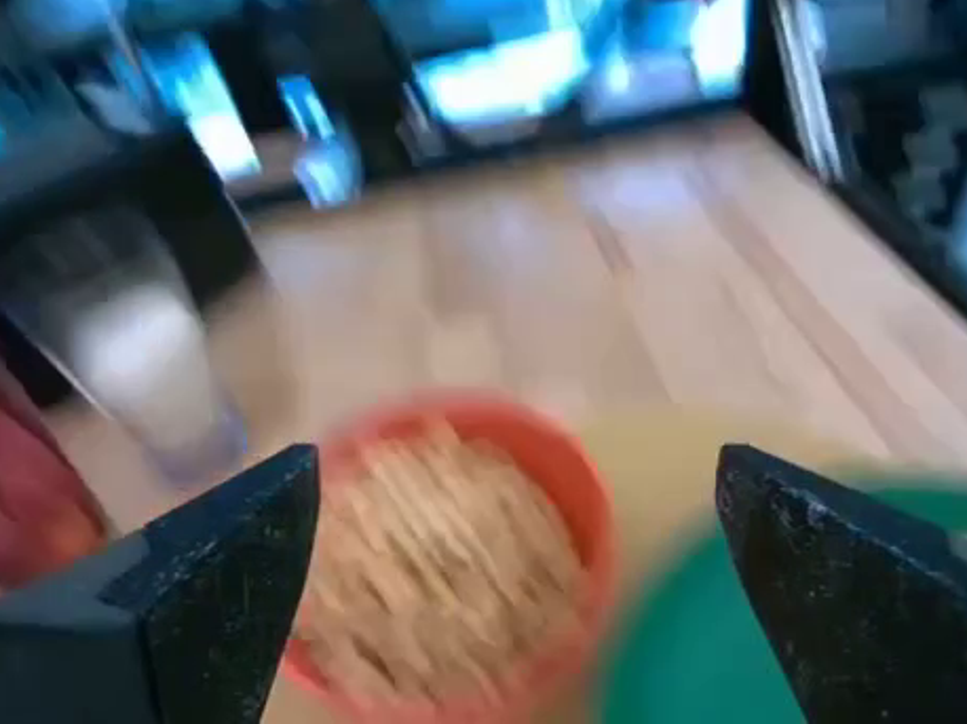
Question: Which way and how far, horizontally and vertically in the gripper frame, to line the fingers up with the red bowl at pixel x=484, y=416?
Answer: Right: 0.2 in, down: 3.4 in

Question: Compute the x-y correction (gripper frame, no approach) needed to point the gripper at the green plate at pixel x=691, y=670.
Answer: Right: 3.4 in, down: 6.3 in

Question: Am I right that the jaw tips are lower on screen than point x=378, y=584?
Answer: No

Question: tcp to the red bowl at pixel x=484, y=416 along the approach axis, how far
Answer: 8.0 in

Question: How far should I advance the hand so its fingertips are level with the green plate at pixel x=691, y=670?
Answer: 4.6 in

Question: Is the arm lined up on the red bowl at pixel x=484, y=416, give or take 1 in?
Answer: No

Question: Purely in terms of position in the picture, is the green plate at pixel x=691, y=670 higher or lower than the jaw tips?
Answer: Lower

